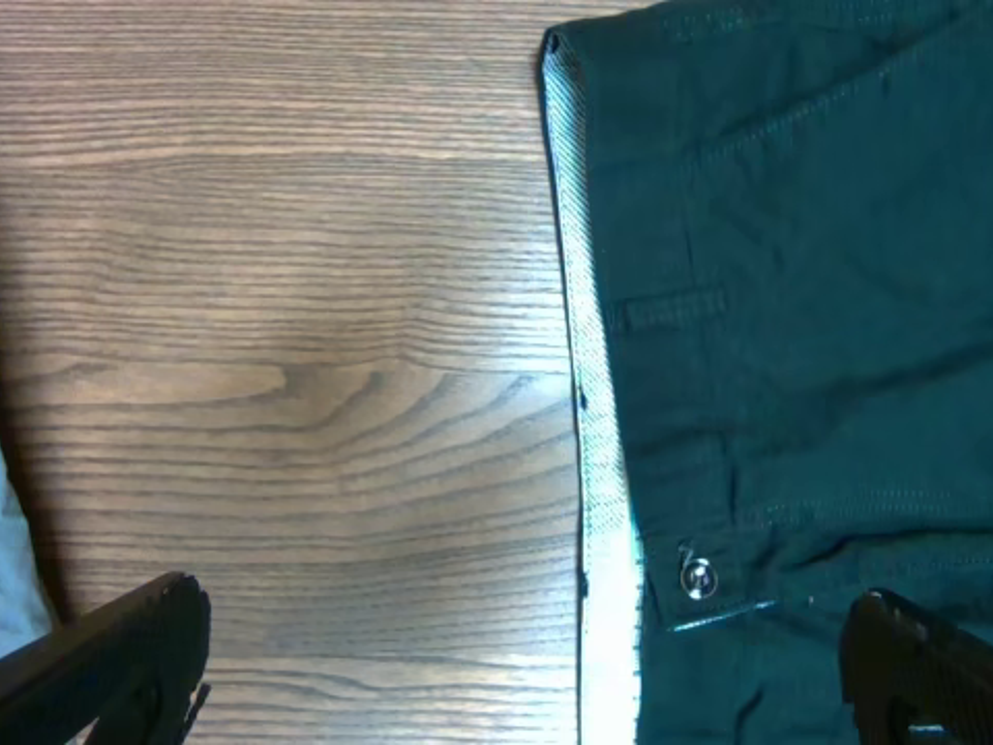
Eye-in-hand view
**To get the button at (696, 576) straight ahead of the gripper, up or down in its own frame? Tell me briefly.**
You'd move down.

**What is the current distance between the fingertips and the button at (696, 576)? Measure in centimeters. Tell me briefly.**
Close to 20.5 cm.

